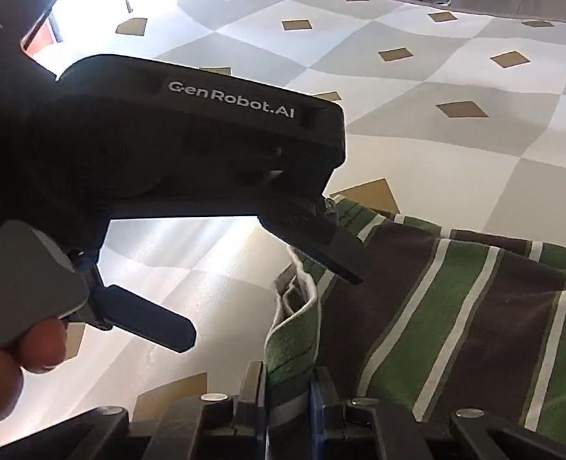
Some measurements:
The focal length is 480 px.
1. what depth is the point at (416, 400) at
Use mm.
198 millimeters
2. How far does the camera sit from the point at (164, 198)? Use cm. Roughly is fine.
14 centimeters
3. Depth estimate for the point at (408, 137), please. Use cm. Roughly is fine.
40 centimeters
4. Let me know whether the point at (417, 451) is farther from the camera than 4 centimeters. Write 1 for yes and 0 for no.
1
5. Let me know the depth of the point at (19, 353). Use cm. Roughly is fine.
12 centimeters
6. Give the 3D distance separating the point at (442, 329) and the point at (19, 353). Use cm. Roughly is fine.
19 centimeters
